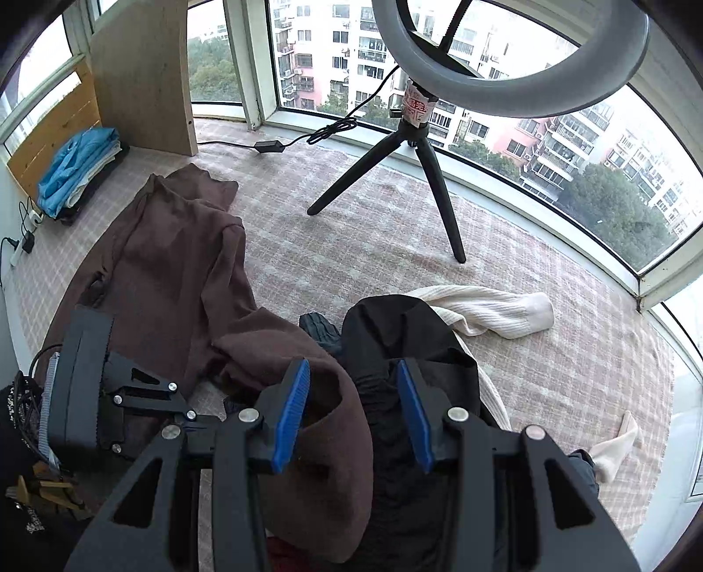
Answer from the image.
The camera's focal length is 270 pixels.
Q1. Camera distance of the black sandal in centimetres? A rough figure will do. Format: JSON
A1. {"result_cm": null}

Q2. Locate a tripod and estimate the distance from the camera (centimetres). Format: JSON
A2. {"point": [433, 177], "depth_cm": 26}

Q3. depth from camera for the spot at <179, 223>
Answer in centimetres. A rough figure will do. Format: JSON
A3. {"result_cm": 32}

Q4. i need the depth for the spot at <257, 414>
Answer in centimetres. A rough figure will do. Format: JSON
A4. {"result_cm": 7}

